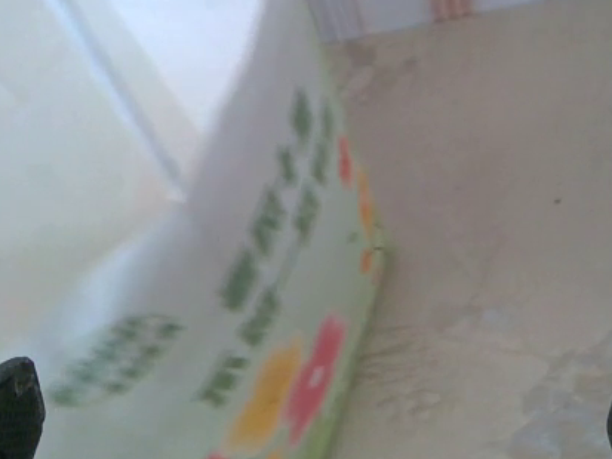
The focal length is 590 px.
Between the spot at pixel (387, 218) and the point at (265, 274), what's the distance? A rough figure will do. 24 centimetres
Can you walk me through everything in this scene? A whitish package with blurry green writing and pink, red and orange shapes stands or lies on a beige, marble-like surface. Behind it on the left are pale tiles with a visible joint line, and a bit of a white surface with an orange-brown pattern shows at the top. Dark tips, probably the gripper's, peek in at the lower left and right edges.
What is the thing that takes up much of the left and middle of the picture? It looks like a pale bag or package with green lettering and colorful red, pink and orange shapes on it.
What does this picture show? It shows a blurry close-up of a pale package with green text and bright colored shapes on a beige, marbled surface next to light tiles.
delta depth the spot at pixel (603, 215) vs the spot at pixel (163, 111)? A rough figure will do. 7 centimetres
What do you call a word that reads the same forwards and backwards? It is called a palindrome, and "level" is one example.
